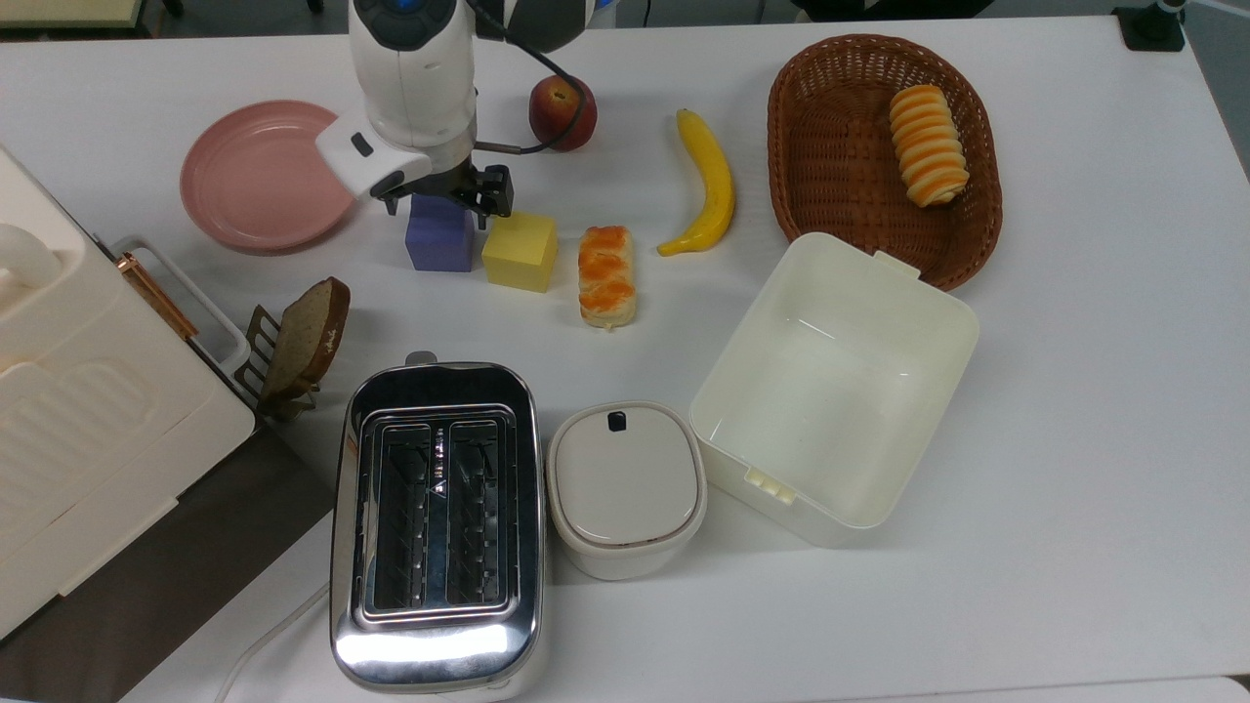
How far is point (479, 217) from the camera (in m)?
0.877
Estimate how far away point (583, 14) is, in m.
0.668
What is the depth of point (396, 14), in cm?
57.3
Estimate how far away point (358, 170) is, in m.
0.696
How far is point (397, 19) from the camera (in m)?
0.573
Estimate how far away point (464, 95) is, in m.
0.653
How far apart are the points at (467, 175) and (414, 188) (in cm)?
4.9
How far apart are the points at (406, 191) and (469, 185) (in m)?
0.064
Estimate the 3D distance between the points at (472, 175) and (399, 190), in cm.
7.6
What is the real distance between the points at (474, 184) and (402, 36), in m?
0.245
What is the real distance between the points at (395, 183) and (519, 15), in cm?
17.0
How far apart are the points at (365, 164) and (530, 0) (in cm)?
18.3
